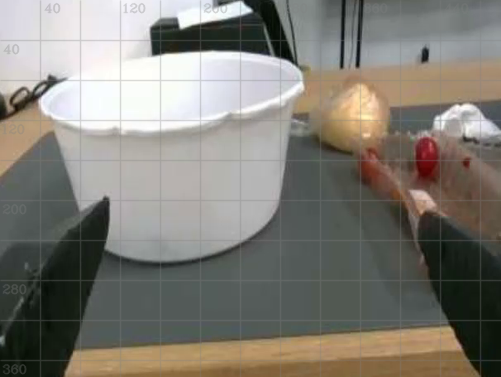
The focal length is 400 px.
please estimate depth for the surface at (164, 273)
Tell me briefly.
0.312 meters from the camera.
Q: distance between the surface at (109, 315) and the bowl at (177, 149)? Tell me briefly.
Roughly 0.101 meters in a straight line.
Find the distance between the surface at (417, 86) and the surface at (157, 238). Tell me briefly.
About 0.577 meters.
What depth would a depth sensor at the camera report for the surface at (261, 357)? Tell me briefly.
About 0.248 meters from the camera.
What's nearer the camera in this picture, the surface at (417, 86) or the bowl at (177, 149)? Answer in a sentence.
The bowl at (177, 149) is closer to the camera.
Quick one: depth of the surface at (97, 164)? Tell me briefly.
About 0.285 meters.
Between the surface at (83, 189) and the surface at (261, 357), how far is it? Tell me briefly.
Looks like 0.170 meters.
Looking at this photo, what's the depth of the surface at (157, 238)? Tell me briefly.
0.307 meters, roughly.
